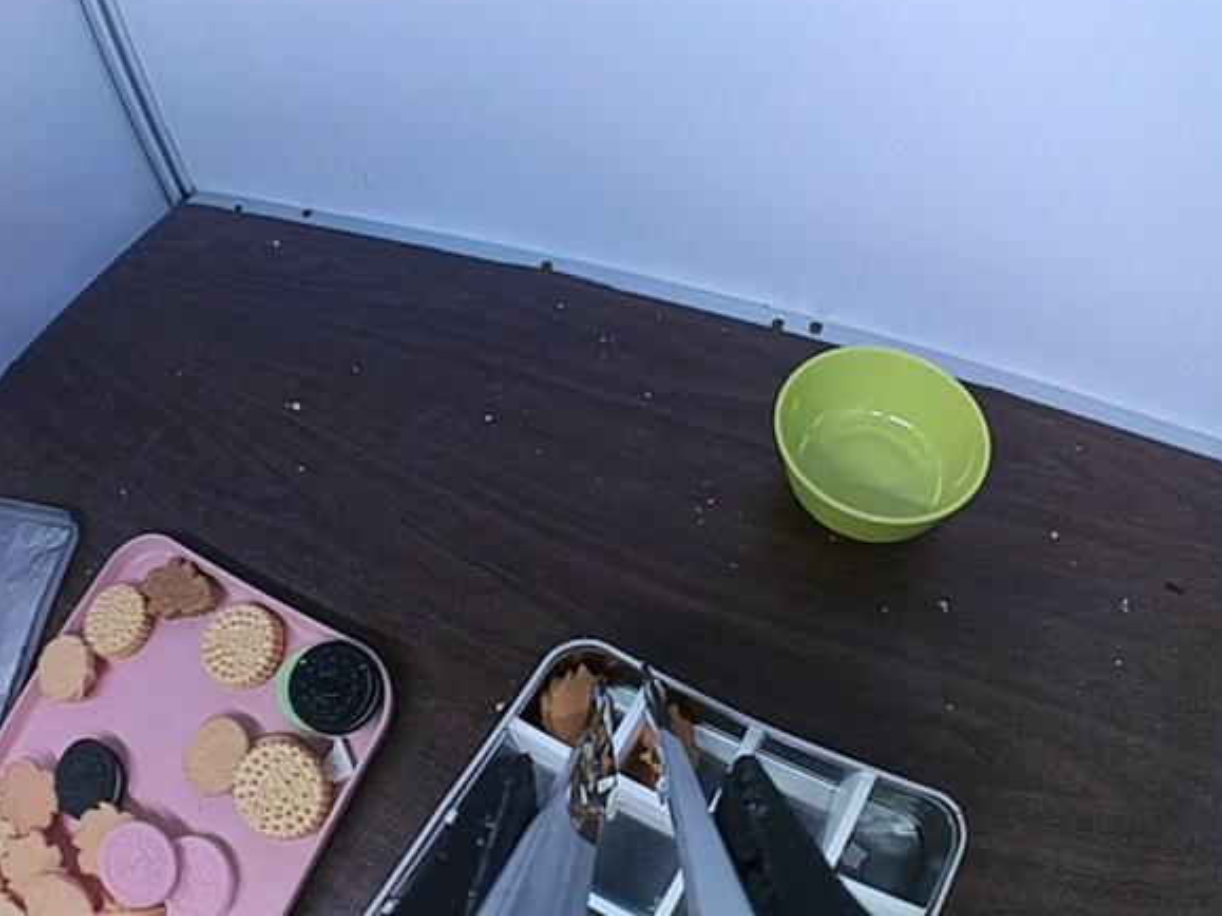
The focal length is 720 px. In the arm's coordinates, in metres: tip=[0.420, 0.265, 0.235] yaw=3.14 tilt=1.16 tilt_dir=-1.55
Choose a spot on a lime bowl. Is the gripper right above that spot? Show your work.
Lime bowl: pixel (881, 440)
Where the gripper would land: (658, 887)
Offset right in the image ≈ 0.134 m
Offset up in the image ≈ 0.221 m
Image right, in the arm's axes = (cos(yaw), sin(yaw)) = (cos(3.14), sin(3.14)) = (-1.000, 0.002)
Image up, in the arm's axes = (-sin(yaw), cos(yaw)) = (-0.002, -1.000)
Move = offset right × image right + offset up × image up = 0.134 × (-1.000, 0.002) + 0.221 × (-0.002, -1.000) = (-0.134, -0.221) m
Target = tip + move = (0.420, 0.265) + (-0.134, -0.221) = (0.286, 0.044) m
Distance to move = √((-0.134)² + (-0.221)²) = 0.258 m
Lined up (within 0.02 m)? 0.258 ≥ 0.02, so no
